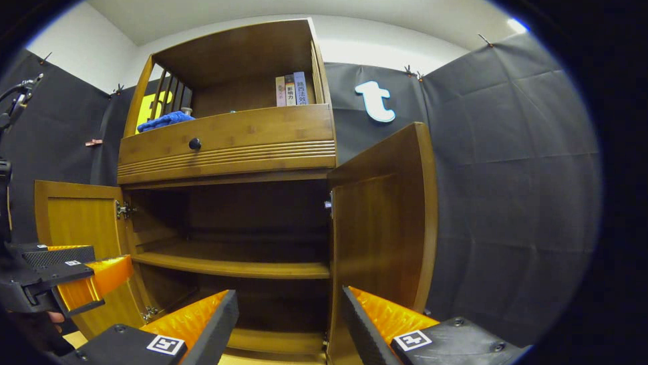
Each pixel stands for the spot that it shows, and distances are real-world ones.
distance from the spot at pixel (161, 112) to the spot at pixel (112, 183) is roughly 23.5 inches
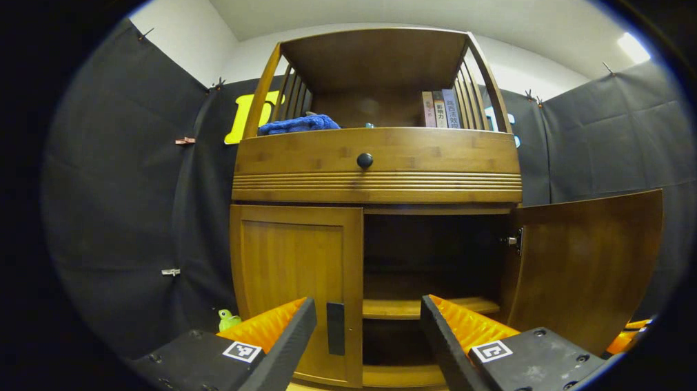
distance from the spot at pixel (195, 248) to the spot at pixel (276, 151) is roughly 9.4 inches
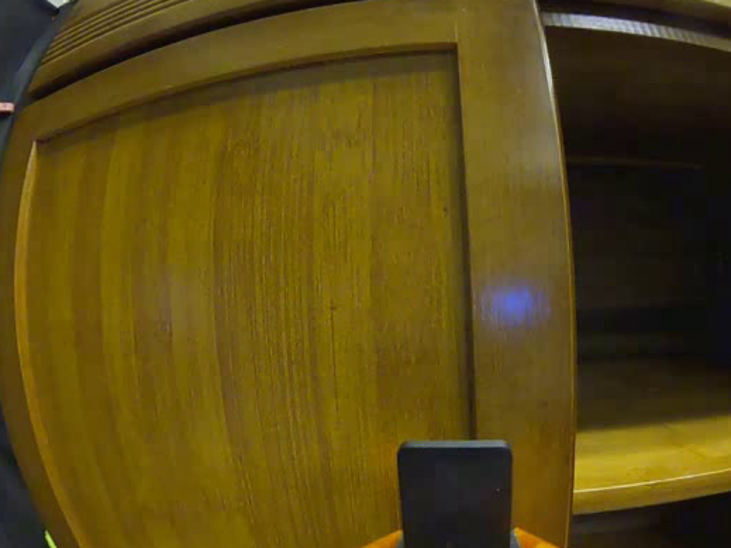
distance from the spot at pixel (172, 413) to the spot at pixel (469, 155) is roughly 6.1 inches
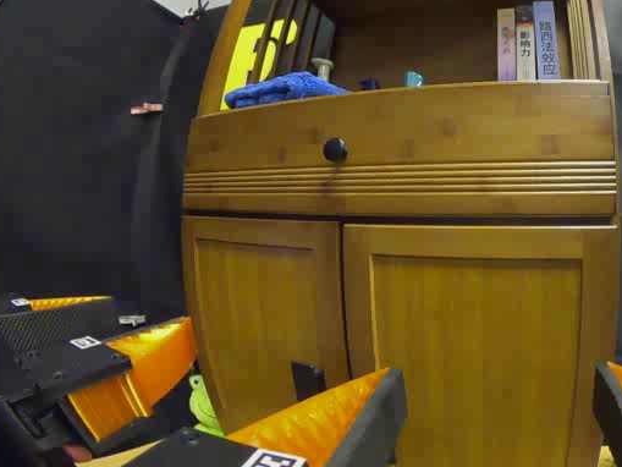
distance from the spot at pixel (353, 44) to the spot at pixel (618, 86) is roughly 25.8 inches
